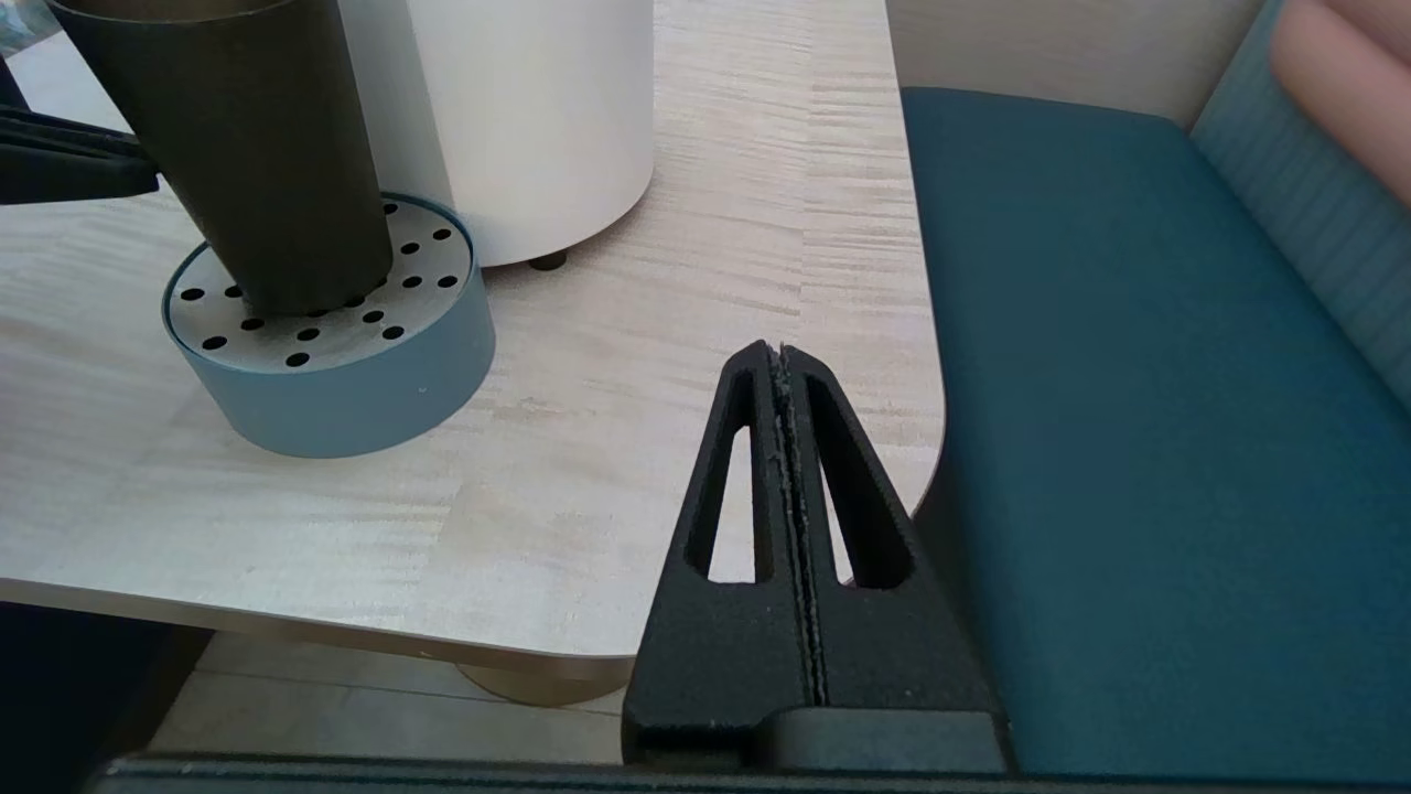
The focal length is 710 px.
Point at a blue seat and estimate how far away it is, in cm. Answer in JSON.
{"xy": [1177, 450], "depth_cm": 66.2}
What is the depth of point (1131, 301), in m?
0.814
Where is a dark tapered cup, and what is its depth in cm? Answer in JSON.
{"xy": [223, 73], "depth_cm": 20.2}
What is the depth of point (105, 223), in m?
0.400
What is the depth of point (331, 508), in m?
0.267
